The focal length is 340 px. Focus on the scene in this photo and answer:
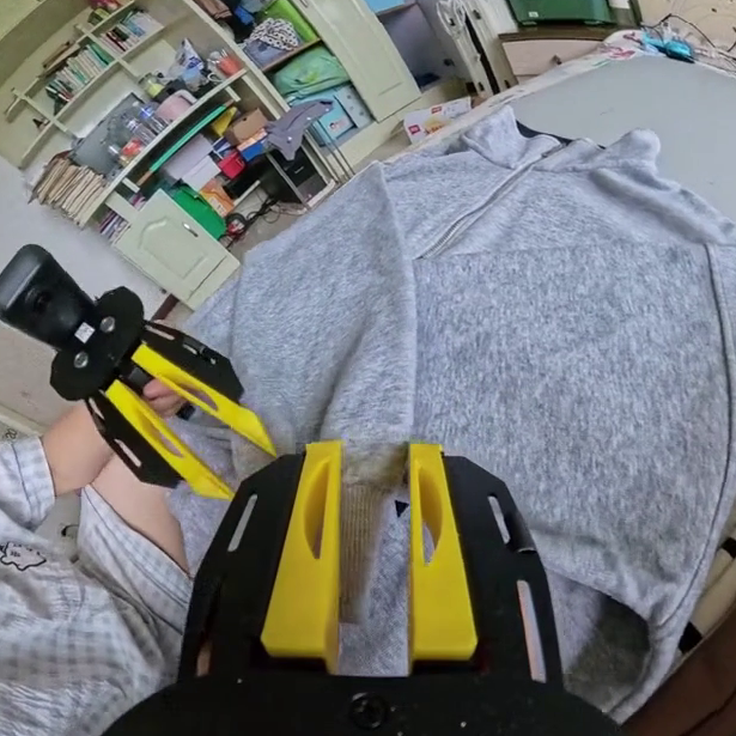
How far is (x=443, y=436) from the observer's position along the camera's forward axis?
20.4 centimetres

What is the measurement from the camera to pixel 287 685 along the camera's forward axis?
0.04m

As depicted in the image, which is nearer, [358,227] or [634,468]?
[634,468]

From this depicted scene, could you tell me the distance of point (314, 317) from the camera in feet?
1.11

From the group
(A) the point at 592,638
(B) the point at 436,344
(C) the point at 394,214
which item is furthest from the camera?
(C) the point at 394,214

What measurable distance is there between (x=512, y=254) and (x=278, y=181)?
2.16 metres

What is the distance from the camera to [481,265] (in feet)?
0.90

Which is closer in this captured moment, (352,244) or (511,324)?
(511,324)

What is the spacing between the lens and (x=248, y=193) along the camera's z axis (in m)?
2.24

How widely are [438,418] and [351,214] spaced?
0.35 meters

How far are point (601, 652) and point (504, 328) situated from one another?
0.671 ft

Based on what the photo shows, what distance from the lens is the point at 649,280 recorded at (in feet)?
0.64

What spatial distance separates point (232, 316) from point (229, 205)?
2.14 meters

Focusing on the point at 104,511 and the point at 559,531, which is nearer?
the point at 559,531

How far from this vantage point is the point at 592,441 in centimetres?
15.7

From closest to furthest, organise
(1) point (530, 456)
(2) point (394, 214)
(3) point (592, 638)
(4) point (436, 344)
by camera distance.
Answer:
(3) point (592, 638), (1) point (530, 456), (4) point (436, 344), (2) point (394, 214)

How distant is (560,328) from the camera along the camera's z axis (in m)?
0.21

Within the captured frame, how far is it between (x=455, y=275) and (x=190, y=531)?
336 millimetres

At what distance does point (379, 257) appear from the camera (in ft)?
1.13

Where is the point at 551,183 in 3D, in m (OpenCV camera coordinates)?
(0.185, -0.204, 0.310)

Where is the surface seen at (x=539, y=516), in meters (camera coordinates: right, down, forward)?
(0.090, 0.073, 0.150)

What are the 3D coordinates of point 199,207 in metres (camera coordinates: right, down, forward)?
(-1.033, -1.056, 1.927)

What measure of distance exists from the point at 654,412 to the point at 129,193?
243.3 cm
